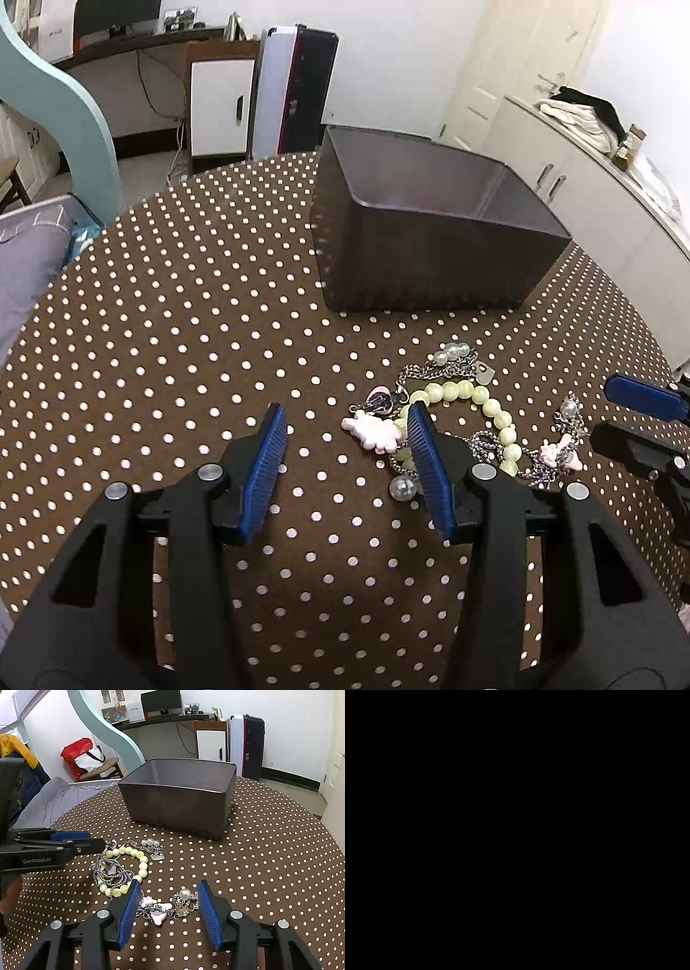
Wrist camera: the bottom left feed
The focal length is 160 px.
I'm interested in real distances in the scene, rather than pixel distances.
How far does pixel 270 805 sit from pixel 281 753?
6.572 feet

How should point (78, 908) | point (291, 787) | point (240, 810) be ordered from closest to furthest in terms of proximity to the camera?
point (78, 908) < point (240, 810) < point (291, 787)

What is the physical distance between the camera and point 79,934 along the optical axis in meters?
0.06

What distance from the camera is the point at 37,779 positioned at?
37.73 inches

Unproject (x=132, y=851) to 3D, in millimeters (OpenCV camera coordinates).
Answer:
(-49, 26, 193)

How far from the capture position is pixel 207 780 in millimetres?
244

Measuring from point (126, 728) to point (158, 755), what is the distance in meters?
0.72

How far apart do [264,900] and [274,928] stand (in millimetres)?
81

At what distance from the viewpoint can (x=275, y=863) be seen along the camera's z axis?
15.7 centimetres

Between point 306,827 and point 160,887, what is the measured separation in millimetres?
229

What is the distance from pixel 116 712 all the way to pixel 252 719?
159.0 centimetres

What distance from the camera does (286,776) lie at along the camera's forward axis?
1.67 metres

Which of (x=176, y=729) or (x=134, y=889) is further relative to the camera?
(x=176, y=729)

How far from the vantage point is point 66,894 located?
160 millimetres

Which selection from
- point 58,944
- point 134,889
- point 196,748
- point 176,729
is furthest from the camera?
point 176,729

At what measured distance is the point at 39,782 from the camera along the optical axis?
0.99 m

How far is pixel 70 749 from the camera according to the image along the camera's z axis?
1.30 meters

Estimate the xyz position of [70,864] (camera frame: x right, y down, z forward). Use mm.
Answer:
(-144, 46, 195)

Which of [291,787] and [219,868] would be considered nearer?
[219,868]

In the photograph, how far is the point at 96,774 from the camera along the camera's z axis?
1.37m

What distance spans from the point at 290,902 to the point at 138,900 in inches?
5.72

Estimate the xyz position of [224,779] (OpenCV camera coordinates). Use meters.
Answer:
(0.077, -0.076, 0.229)

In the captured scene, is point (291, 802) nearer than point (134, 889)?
No
